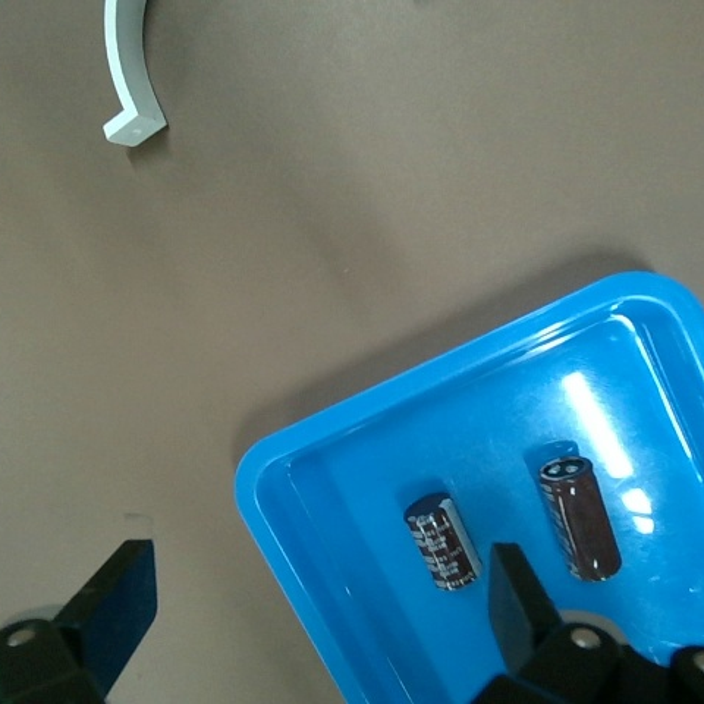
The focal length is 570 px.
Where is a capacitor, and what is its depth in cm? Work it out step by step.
Pixel: (442, 543)
Edge pixels: (423, 498), (462, 585)
Span in pixels = √((462 − 423)² + (585 − 498)²) = 95 px
True span ≈ 5.1 cm
Distance from the camera = focal length × true span ÷ span in pixels = 570 × 5.1 ÷ 95 = 30.6 cm
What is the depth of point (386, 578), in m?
0.348
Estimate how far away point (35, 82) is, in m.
0.323
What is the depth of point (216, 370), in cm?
34.1
